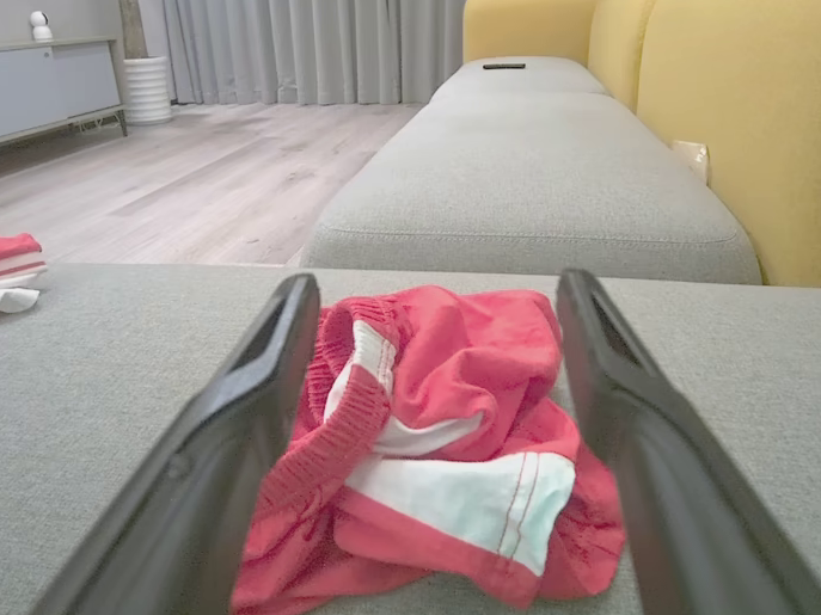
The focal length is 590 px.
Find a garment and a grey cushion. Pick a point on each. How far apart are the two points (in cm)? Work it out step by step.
Garment: at (436, 478), depth ≈ 20.7 cm
Grey cushion: at (521, 182), depth ≈ 78.9 cm
Gap across the image ≈ 20.5 cm
Depth gap = 78.9 - 20.7 = 58.2 cm
Straight-line distance = √(gap across the image² + depth gap²) = √(20.5² + 58.2²) = 61.7 cm
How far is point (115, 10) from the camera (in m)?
3.43
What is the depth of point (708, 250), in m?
0.68
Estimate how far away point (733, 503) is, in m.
0.06
